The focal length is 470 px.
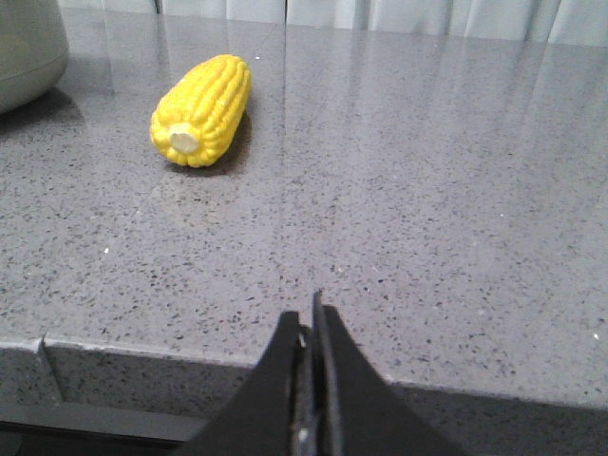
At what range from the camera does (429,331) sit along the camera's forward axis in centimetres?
19.7

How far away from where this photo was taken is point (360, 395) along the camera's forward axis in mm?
76

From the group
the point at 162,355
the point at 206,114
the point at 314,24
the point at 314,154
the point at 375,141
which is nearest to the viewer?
the point at 162,355

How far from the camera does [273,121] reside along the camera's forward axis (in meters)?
0.39

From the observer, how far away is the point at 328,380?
0.08m

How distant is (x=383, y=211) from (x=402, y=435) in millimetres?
215

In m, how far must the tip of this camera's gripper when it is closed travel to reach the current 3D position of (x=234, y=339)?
0.08

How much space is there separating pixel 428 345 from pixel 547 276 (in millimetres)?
84

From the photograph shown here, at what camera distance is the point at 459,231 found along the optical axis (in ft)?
0.86

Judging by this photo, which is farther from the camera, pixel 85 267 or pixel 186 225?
pixel 186 225

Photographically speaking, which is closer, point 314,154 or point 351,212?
point 351,212

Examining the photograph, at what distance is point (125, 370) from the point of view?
184 mm

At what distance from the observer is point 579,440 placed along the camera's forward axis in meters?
0.18

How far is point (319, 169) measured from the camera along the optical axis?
0.32m

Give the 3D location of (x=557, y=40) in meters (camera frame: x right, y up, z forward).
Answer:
(0.373, 0.258, 0.688)

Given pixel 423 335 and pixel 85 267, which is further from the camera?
pixel 85 267

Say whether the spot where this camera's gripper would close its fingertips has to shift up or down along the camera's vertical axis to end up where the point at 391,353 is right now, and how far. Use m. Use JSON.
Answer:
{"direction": "down", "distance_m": 0.022}

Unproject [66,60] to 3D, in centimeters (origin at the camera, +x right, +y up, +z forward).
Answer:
(-19.5, 13.0, 39.1)

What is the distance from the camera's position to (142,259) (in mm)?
226

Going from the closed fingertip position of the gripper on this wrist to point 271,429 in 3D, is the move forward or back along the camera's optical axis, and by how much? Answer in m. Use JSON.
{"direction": "back", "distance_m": 0.049}

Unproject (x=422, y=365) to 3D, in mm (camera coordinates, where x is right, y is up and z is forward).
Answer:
(47, -57, 182)

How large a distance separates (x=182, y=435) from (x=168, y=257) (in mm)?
79

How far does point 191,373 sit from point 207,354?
0.01 m

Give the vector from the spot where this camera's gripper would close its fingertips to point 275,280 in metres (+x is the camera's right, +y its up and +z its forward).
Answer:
(-0.015, 0.002, 0.102)

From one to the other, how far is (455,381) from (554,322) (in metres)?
0.06

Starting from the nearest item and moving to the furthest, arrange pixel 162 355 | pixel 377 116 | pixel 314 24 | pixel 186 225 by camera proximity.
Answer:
pixel 162 355
pixel 186 225
pixel 377 116
pixel 314 24

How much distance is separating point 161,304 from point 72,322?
1.35 inches
